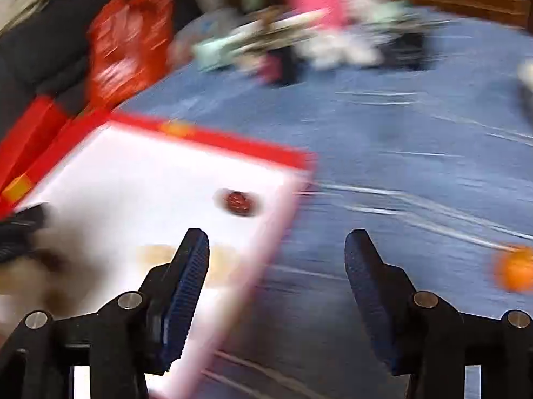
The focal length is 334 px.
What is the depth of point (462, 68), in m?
0.38
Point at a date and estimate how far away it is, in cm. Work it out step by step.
Position in the image: (238, 201)
Endpoints: (222, 201), (258, 205)
Size in pixels = √((258 − 222)² + (205 − 201)²) = 36 px
Physical size ≈ 2.6 cm
Distance from the camera = focal length × physical size / size in pixels = 334 × 2.6 / 36 = 24.1 cm
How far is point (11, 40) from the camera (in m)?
0.83
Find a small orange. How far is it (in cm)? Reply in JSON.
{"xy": [521, 268], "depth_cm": 15.5}
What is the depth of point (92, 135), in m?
0.35
